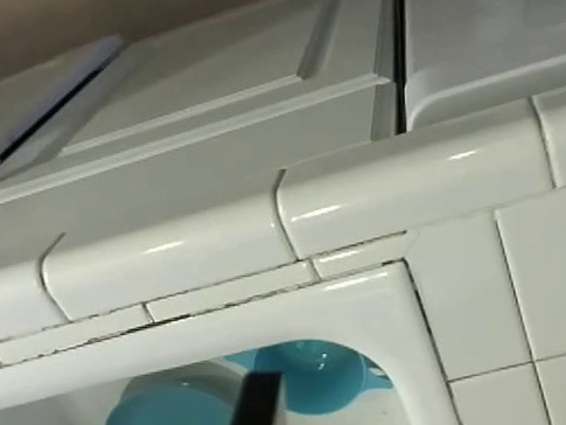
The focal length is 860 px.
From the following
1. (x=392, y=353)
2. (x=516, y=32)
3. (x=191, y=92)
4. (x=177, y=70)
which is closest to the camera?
(x=392, y=353)

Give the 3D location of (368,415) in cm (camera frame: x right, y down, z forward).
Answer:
(8.3, 19.8, 81.6)

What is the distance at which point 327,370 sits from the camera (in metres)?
0.784

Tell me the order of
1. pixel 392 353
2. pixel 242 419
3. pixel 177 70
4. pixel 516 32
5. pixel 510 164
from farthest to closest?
pixel 177 70 → pixel 516 32 → pixel 392 353 → pixel 510 164 → pixel 242 419

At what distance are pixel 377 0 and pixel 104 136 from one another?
1.170 ft

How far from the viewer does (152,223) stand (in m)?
0.565

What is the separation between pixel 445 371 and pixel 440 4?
0.430m

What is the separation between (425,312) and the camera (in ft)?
1.737

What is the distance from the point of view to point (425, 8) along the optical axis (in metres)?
0.854

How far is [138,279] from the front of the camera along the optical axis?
558mm

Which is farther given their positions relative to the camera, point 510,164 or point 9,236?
point 9,236

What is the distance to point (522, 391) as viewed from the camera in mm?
543

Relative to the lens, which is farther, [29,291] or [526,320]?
[29,291]

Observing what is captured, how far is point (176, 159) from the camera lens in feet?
2.273

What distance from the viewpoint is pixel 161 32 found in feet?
4.812

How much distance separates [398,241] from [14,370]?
283mm

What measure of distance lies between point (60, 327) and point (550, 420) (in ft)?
1.097

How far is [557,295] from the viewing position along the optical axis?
509 millimetres

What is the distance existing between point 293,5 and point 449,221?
31.35 inches

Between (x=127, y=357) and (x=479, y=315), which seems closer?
(x=479, y=315)

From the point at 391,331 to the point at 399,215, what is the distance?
0.079 meters

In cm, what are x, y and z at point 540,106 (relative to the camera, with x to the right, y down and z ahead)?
(14.9, -6.1, 49.0)

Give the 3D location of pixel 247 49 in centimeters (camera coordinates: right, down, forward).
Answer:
(-3.9, -18.9, 103.4)
